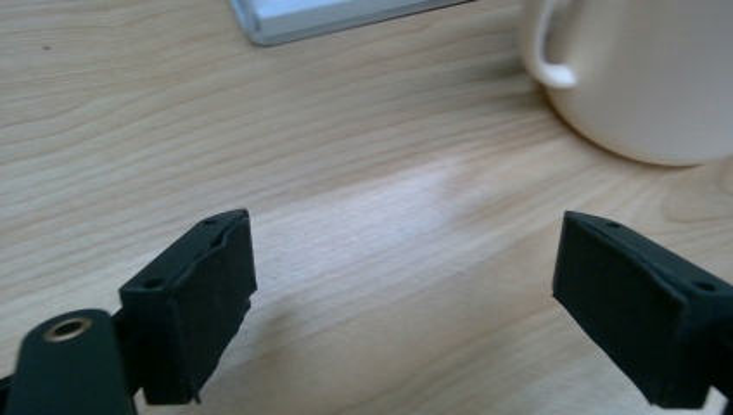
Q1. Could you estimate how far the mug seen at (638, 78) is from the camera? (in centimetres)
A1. Approx. 12.2 centimetres

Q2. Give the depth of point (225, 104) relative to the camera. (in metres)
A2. Approx. 0.154 metres

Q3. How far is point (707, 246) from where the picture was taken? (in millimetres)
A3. Approx. 131 millimetres

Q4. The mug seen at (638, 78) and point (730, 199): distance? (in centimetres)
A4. Approx. 6.6 centimetres

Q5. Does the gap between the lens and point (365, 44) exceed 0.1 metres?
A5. Yep

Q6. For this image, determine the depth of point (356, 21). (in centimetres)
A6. Approx. 18.1 centimetres

